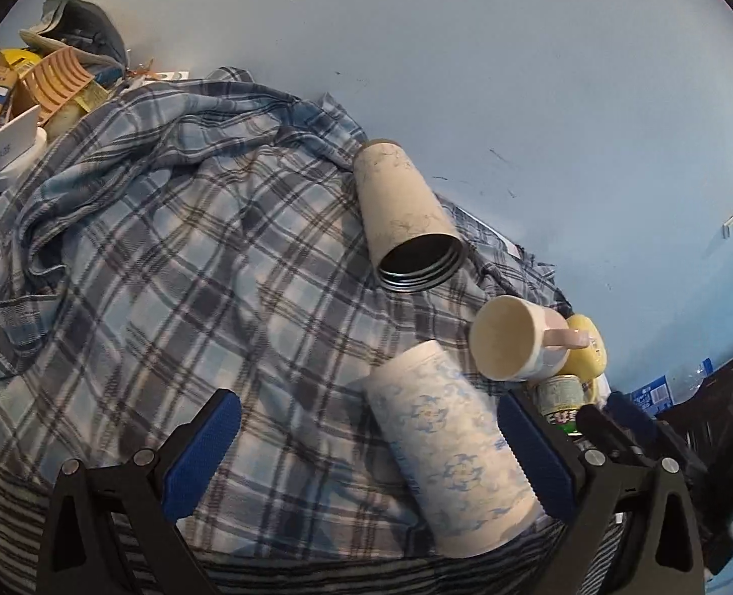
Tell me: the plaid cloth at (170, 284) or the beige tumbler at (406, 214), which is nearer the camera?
the plaid cloth

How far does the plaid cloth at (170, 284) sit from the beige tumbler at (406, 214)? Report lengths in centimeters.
18.5 cm

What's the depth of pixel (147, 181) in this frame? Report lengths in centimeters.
18.2 cm

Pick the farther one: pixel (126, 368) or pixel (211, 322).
pixel (211, 322)

